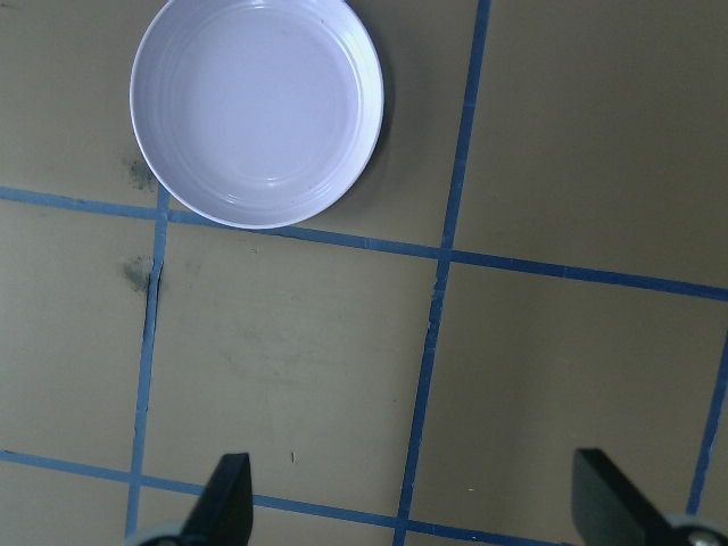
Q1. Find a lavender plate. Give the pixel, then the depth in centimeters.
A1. x=256, y=108, 43.1 centimeters

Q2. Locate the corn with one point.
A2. no corn in this image

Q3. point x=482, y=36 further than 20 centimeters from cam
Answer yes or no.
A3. yes

